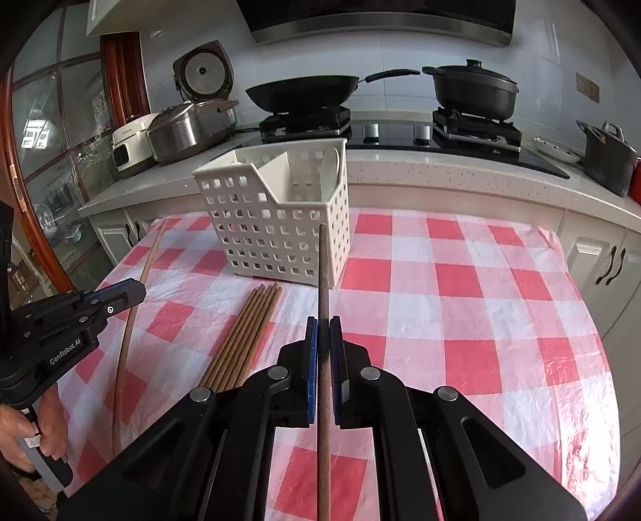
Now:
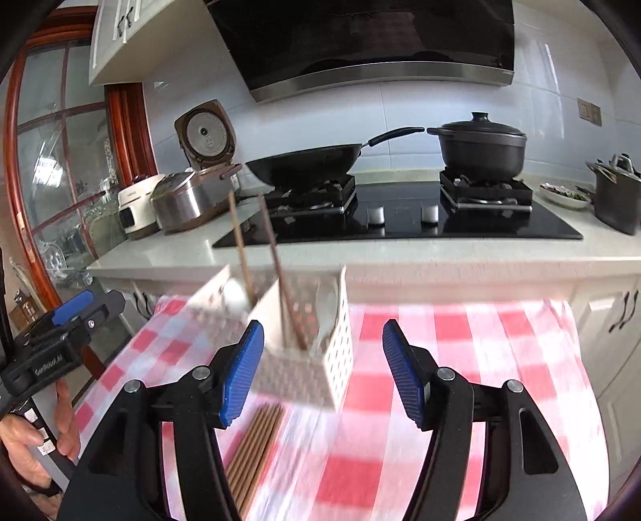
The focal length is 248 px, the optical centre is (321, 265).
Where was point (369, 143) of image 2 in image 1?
[366, 80]
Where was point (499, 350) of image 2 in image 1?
[491, 251]
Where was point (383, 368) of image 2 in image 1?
[380, 255]
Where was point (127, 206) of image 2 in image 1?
[122, 144]
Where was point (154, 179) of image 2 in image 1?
[150, 116]
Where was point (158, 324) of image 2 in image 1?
[151, 240]
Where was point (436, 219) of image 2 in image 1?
[428, 138]
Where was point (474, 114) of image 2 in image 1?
[468, 61]
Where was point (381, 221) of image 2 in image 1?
[375, 135]
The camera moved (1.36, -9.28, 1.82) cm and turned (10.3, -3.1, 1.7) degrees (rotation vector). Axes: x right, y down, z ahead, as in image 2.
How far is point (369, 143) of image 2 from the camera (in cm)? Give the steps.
Same point in image 1: (366, 80)
Lens distortion: too large to triangulate
Depth: about 61.5 cm
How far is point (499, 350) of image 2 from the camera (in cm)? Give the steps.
Same point in image 1: (491, 251)
Lens distortion: too large to triangulate
Depth: about 26.3 cm
